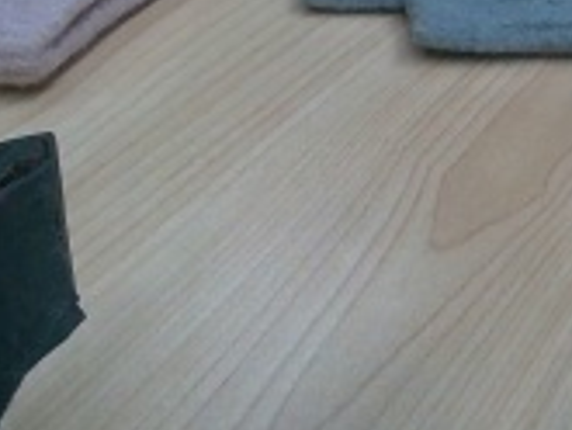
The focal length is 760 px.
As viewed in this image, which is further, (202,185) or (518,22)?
(518,22)

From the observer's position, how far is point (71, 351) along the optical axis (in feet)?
0.499

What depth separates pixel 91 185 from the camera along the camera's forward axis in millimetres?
184

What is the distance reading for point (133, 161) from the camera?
190 millimetres

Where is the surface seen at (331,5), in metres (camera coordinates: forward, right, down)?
(0.237, 0.015, -0.068)

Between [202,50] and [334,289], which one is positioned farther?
[202,50]

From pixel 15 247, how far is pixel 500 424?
0.093 meters

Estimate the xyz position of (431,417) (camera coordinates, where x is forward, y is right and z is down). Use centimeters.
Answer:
(13.9, 2.7, 3.7)

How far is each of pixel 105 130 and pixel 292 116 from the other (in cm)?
4.8

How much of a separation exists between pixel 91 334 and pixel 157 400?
21 mm

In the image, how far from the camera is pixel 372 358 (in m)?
0.148

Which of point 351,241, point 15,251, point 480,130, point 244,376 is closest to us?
point 15,251

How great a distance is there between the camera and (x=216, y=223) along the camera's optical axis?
175 mm

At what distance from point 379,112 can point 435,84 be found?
21 millimetres

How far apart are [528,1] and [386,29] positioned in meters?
0.045

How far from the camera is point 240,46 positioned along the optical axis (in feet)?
0.739

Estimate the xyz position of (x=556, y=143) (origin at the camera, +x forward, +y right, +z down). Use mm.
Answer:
(190, 71, -18)

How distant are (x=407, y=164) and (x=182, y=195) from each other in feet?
0.181

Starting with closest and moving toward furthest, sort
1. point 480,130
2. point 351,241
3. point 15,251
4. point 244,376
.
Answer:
point 15,251, point 244,376, point 351,241, point 480,130

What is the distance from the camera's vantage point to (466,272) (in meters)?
0.161

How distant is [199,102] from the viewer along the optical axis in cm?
20.7

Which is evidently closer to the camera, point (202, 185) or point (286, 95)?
point (202, 185)

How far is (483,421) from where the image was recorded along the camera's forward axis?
13.8 centimetres
